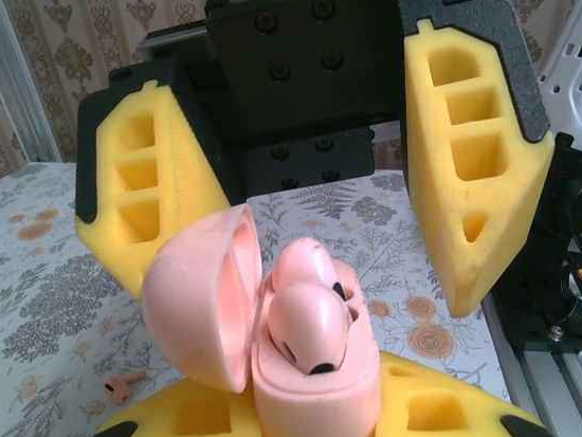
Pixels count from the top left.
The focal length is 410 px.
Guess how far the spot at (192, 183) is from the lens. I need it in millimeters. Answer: 107 millimeters.
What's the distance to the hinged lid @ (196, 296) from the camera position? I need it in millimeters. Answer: 58 millimeters.
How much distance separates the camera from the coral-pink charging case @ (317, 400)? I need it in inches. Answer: 2.2 inches.
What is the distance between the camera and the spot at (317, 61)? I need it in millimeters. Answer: 123 millimeters.
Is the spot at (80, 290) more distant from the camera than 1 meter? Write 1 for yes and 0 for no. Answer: 0
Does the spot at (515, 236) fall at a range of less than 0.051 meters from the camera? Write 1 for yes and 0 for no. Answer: 0
